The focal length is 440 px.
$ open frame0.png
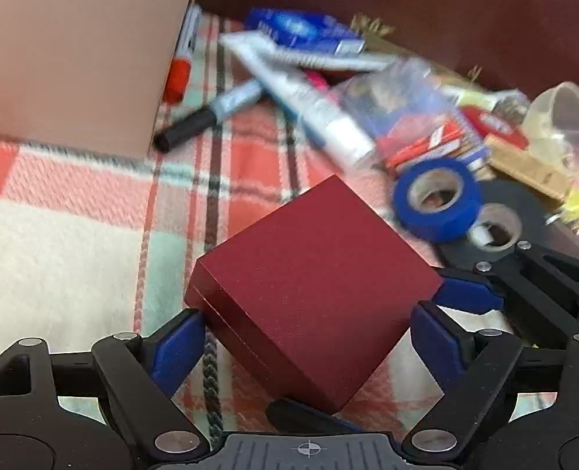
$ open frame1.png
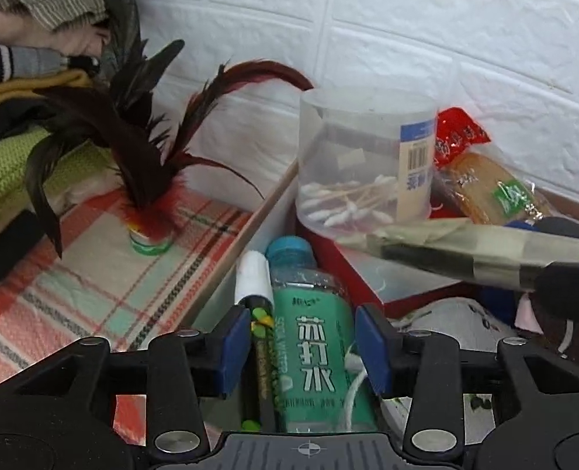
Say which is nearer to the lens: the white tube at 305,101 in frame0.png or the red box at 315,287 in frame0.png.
The red box is closer to the camera.
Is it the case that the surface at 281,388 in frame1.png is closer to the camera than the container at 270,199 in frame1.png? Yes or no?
Yes.
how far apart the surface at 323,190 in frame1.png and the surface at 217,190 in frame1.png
It's about 201 mm.
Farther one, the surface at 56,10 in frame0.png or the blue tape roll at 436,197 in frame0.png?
Looks like the blue tape roll at 436,197 in frame0.png.
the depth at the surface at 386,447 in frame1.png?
About 60 mm.
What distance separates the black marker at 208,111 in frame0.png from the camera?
About 257 mm from the camera.
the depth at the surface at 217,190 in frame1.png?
I'd say 437 mm.
